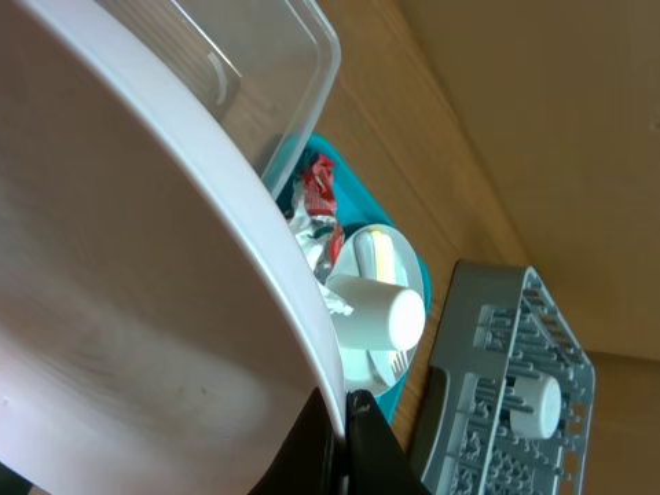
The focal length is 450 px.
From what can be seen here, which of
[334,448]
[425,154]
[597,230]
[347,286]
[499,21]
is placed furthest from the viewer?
[597,230]

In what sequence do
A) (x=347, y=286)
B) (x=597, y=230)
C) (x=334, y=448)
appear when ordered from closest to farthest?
(x=334, y=448)
(x=347, y=286)
(x=597, y=230)

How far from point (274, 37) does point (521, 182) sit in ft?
1.716

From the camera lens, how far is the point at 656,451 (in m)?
0.971

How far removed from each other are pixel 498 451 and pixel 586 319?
447 millimetres

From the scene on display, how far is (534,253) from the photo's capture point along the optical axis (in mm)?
875

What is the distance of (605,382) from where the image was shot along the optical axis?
1.100 metres

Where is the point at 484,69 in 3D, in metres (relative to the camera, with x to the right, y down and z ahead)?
(0.202, -0.232, 0.577)

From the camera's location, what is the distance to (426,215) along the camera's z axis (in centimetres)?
59.9

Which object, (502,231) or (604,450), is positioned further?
(604,450)

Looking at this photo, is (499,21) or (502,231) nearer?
(499,21)

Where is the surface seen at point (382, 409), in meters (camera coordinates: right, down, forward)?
(0.062, 0.189, 0.519)

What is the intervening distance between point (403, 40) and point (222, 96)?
29.6cm

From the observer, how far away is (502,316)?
0.585 meters

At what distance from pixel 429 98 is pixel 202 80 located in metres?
0.351

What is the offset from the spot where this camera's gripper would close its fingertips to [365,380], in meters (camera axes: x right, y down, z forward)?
(0.037, 0.112, 0.394)

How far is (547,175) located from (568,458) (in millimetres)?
571

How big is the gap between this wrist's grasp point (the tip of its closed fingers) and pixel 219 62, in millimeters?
337

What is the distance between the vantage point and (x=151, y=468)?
150 millimetres

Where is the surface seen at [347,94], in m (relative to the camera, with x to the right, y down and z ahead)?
(0.019, -0.164, 0.478)

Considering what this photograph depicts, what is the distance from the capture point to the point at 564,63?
0.527 metres

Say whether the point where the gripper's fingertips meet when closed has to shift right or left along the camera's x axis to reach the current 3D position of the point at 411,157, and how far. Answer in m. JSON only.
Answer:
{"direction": "right", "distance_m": 0.104}

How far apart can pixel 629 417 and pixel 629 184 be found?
0.692 meters

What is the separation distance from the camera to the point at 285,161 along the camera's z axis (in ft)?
0.937

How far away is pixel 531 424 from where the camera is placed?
0.688m

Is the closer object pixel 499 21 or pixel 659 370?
pixel 499 21

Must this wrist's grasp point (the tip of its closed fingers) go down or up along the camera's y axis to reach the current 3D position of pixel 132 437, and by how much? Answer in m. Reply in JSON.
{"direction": "down", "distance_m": 0.030}
